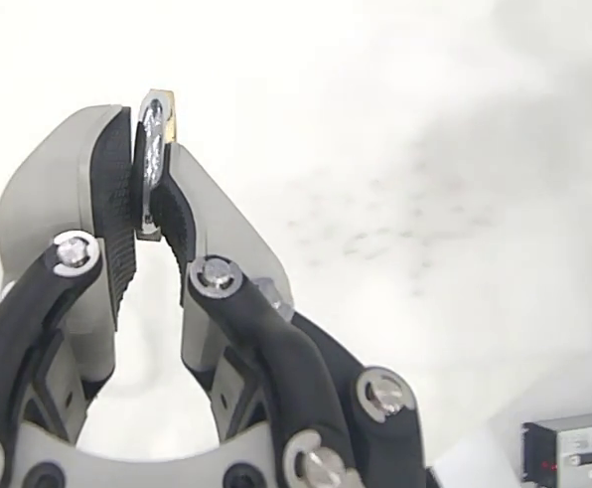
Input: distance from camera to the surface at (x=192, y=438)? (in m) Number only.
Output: 0.252
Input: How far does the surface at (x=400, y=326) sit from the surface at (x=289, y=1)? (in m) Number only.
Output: 0.196
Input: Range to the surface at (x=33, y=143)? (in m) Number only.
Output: 0.200
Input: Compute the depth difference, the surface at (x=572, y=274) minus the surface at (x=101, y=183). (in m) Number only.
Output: 0.286
